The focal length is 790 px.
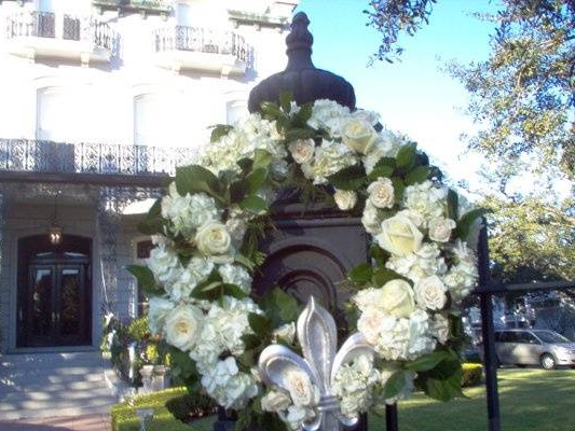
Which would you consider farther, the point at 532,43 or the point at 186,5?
the point at 186,5

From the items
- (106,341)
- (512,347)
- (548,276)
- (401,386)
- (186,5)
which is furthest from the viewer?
(548,276)

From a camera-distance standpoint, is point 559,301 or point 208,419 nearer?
point 208,419

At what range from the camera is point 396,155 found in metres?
2.95

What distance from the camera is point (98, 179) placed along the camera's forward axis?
18.1 meters

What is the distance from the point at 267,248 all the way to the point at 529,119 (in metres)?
5.95

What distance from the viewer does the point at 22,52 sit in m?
19.9

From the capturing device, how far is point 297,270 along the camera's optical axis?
3176 mm

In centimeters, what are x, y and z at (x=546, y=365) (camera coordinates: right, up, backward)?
(905, -526, -2751)

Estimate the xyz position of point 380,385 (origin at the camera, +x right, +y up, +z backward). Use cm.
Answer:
(32, -58, -270)

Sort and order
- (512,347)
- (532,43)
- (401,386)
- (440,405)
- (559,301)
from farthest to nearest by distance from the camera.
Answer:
(559,301)
(512,347)
(440,405)
(532,43)
(401,386)

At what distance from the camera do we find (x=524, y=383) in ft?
48.2

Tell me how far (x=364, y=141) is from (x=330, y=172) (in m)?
0.17

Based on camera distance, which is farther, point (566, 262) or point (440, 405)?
point (566, 262)

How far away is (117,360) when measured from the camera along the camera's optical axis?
15.3m

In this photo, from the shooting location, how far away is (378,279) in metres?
2.73

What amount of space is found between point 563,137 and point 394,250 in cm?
628

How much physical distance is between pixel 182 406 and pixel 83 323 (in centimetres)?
1042

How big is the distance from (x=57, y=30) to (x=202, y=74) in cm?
392

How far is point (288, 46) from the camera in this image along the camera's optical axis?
3709 millimetres

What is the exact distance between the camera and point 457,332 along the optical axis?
9.24 ft

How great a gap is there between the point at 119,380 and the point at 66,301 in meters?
6.18

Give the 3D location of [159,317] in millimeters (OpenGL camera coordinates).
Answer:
(-459, -364, -2819)
